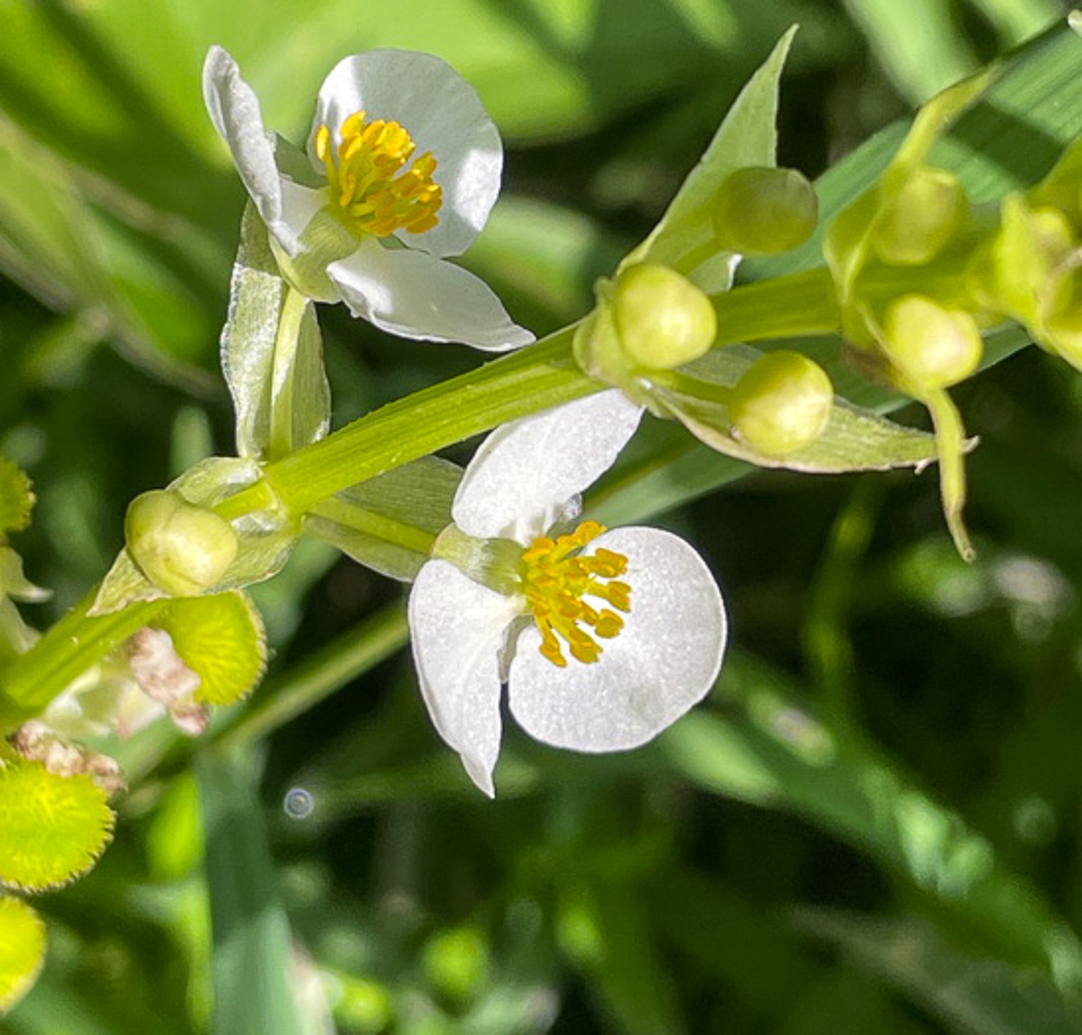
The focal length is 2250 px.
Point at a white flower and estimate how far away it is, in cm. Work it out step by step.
Pixel: (560, 600)
Edges: (544, 414), (568, 746)
Apparent size = sqrt((568 - 544)^2 + (746 - 414)^2) = 333 px
Actual size: about 2.0 cm
Depth = focal length * actual size / apparent size = 2250 * 2.0 / 333 = 13.5 cm
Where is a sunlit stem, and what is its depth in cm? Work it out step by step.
Pixel: (546, 387)
Edges: (221, 505), (954, 263)
Apparent size = sqrt((954 - 221)^2 + (505 - 263)^2) = 772 px
Actual size: about 4.2 cm
Depth = focal length * actual size / apparent size = 2250 * 4.2 / 772 = 12.2 cm
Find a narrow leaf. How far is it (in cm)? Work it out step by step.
Pixel: (710, 174)
Edges: (675, 267), (795, 28)
Apparent size = sqrt((795 - 675)^2 + (267 - 28)^2) = 267 px
Actual size: about 1.5 cm
Depth = focal length * actual size / apparent size = 2250 * 1.5 / 267 = 12.6 cm
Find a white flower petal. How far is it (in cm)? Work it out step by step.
Pixel: (462, 661)
Edges: (444, 560), (485, 793)
Apparent size = sqrt((485 - 444)^2 + (793 - 560)^2) = 237 px
Actual size: about 1.4 cm
Depth = focal length * actual size / apparent size = 2250 * 1.4 / 237 = 13.3 cm
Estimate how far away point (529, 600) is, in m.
0.137
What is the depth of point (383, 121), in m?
0.147
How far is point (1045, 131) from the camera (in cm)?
16.6
